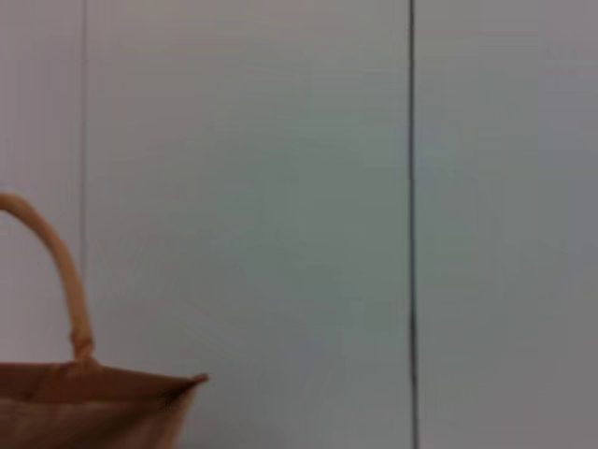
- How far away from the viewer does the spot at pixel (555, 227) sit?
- 38.2 centimeters.
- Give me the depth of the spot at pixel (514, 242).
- 39.3 centimeters.
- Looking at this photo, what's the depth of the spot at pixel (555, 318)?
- 38.2 centimeters.
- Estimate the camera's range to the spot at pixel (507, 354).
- 39.6 centimeters.
